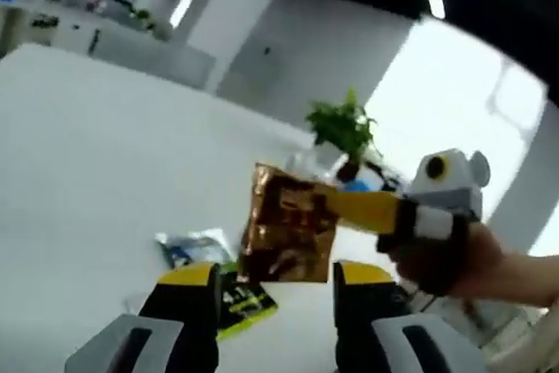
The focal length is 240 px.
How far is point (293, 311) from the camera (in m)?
0.299
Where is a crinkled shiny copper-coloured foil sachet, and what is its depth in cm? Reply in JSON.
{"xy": [286, 241], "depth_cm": 12.8}
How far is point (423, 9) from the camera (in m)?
1.935
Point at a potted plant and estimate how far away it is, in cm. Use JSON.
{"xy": [342, 125], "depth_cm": 104.9}
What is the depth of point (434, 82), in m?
1.921
